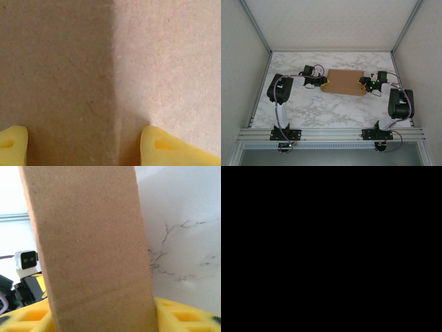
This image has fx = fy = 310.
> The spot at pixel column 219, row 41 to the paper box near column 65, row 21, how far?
91mm
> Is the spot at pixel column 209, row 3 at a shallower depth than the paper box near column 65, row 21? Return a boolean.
False
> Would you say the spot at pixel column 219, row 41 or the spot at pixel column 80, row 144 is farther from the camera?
The spot at pixel column 219, row 41
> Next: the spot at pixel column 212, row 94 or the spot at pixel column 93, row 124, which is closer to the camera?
The spot at pixel column 93, row 124
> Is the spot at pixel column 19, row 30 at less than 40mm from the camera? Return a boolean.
False
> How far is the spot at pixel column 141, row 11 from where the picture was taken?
83mm
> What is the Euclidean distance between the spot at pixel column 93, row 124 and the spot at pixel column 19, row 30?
33mm
